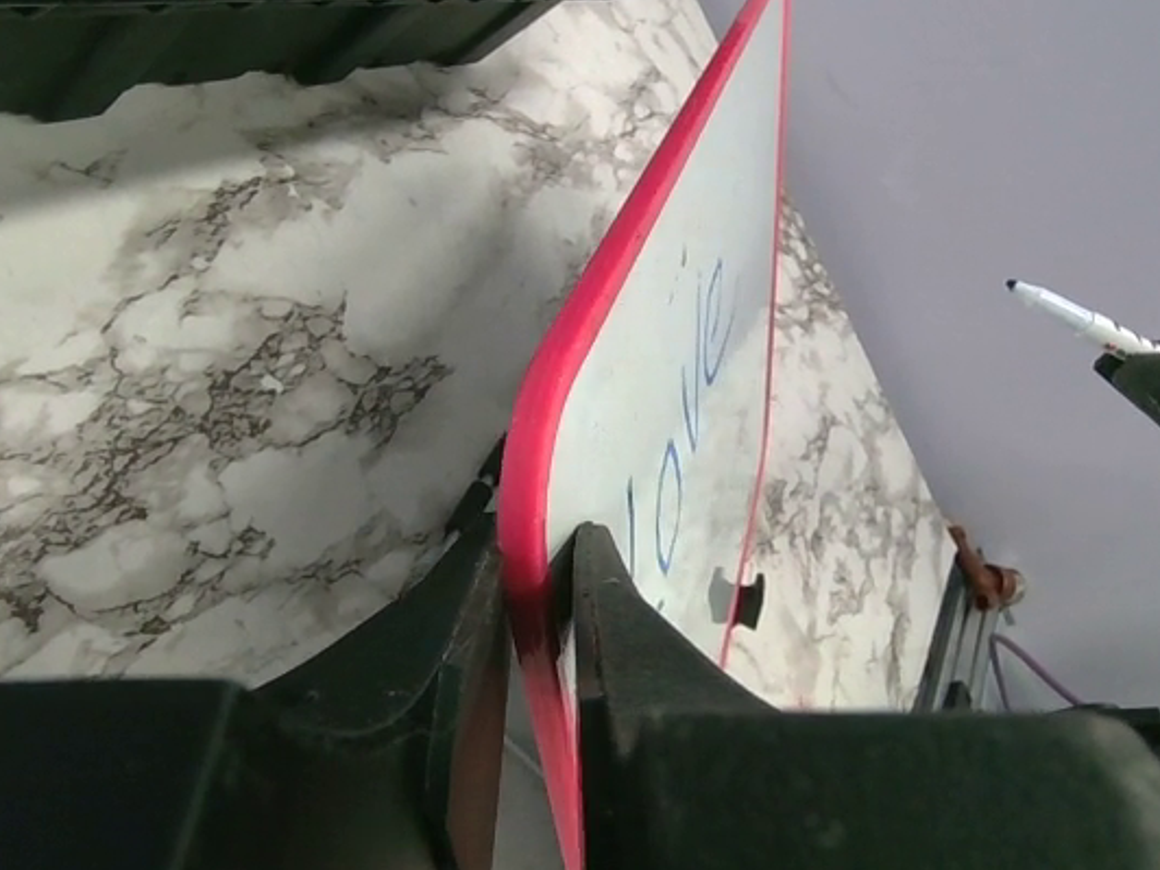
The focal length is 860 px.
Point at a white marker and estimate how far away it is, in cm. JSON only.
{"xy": [1100, 330], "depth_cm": 29.9}
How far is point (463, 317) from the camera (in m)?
0.390
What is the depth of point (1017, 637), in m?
0.896
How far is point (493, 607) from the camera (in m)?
0.114
